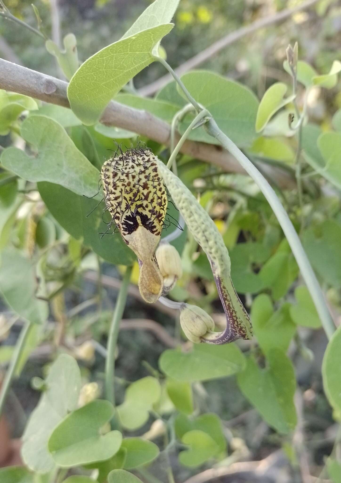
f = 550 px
Looking at the flower lip at pixel (x=138, y=209), how wide is it?

0.6 inches

Okay, and how long is the flower lip at pixel (x=138, y=209)?

1.6 inches

Checking: how far is the speckled green flower tube at pixel (x=214, y=258) from my camera right now?

4.7 inches

Camera-wise, the heart-shaped green leaf at pixel (x=51, y=412) or the flower lip at pixel (x=138, y=209), which is closer?

The flower lip

What's the distance between the heart-shaped green leaf at pixel (x=51, y=412) and the speckled green flower tube at pixel (x=214, y=258)?

5.0 inches

